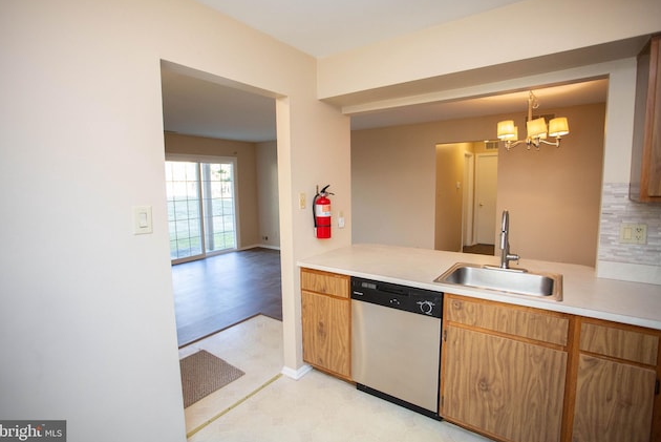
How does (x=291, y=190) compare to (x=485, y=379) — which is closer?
(x=485, y=379)

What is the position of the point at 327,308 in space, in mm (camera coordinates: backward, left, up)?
(-2273, 19, -618)

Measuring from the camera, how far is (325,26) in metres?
1.95

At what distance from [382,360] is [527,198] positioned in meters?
3.52

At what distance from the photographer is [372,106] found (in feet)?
8.43

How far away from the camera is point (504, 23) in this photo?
1.74 meters

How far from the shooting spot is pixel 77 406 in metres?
1.31

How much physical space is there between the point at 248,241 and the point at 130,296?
20.2 ft

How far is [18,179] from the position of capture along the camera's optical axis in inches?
44.7

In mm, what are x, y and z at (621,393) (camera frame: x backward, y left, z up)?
(-1384, -1251, -740)

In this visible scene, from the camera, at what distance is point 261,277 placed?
16.6 feet

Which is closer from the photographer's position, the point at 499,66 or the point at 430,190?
the point at 499,66

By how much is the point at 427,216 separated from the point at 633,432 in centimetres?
399

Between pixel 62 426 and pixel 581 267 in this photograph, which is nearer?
pixel 62 426

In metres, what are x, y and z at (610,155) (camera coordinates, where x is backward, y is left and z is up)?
(-1.75, -1.52, 0.35)

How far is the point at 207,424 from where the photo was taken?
1.95 m

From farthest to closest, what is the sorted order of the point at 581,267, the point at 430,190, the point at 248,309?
1. the point at 430,190
2. the point at 248,309
3. the point at 581,267

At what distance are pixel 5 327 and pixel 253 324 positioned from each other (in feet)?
7.70

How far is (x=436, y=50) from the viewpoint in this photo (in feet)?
6.35

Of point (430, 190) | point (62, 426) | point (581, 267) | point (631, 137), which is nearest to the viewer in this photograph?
point (62, 426)

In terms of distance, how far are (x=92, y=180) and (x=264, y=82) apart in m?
1.16

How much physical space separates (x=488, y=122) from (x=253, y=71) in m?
3.77

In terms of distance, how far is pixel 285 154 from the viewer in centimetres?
227
